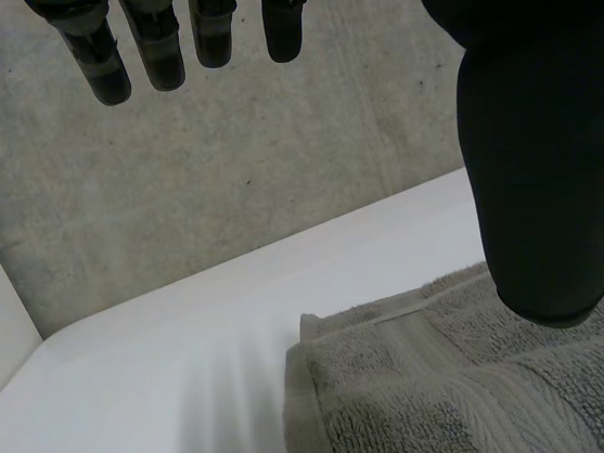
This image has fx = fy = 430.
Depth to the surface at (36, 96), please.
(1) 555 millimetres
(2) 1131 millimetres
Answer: 1
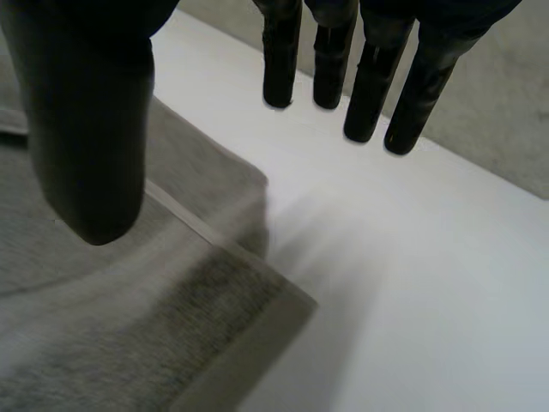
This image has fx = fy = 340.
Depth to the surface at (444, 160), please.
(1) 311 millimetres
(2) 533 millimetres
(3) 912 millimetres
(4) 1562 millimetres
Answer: 2
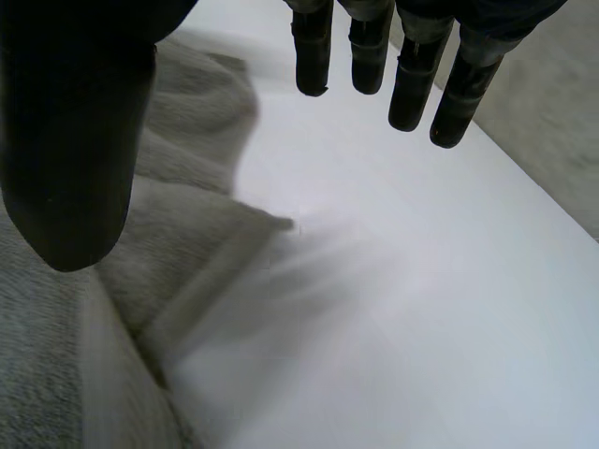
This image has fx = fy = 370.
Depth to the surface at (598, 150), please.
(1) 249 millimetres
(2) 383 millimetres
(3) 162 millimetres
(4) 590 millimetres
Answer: 4
